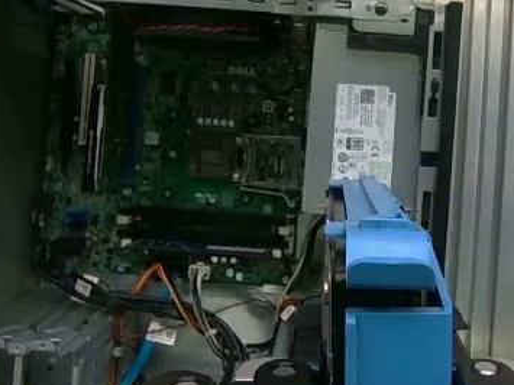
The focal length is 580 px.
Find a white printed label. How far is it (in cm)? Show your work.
Pixel: (364, 110)
Edges: (335, 132), (393, 135)
Apparent span = sqrt((393 - 335)^2 + (135 - 132)^2) = 58 px
True span ≈ 4.1 cm
Depth = focal length * true span / apparent span = 580 * 4.1 / 58 = 41.0 cm
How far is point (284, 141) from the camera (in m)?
0.538
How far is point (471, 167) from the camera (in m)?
0.571
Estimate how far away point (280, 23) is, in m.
0.437
